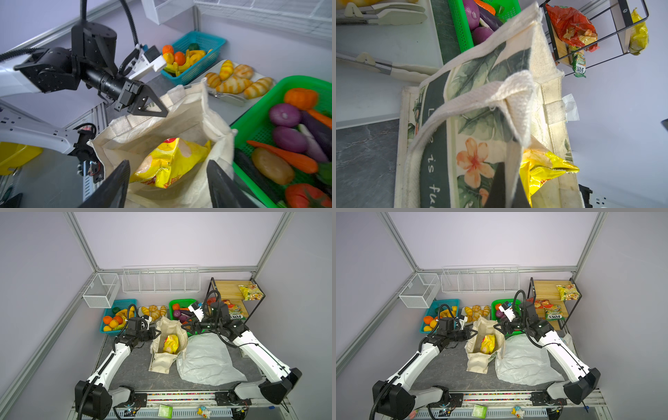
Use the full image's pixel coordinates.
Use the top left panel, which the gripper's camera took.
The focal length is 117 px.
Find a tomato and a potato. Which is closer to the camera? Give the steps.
Tomato: pixel (304, 195), depth ≈ 24.8 cm
Potato: pixel (271, 165), depth ≈ 29.7 cm
Compare the depths: 24.8 < 29.7
Closer: tomato
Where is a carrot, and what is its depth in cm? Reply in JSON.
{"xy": [286, 156], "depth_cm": 30.6}
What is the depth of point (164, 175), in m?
0.21
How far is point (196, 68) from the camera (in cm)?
57.8
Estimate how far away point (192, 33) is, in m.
0.73
